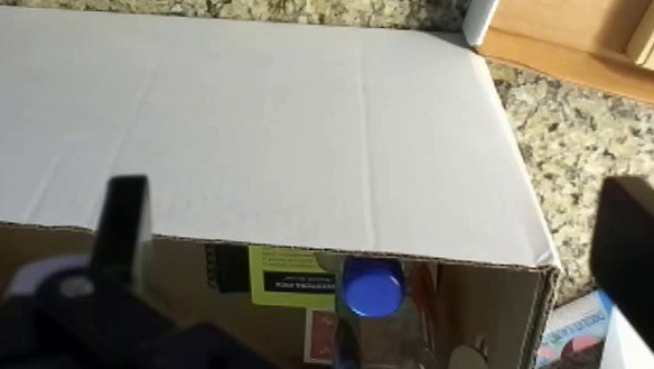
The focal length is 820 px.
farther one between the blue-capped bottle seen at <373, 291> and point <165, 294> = point <165, 294>
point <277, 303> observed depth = 0.65 m
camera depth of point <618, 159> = 0.62 m
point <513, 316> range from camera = 0.41 m
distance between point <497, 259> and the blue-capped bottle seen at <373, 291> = 0.08 m
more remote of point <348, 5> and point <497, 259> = point <348, 5>
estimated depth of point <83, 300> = 0.11 m
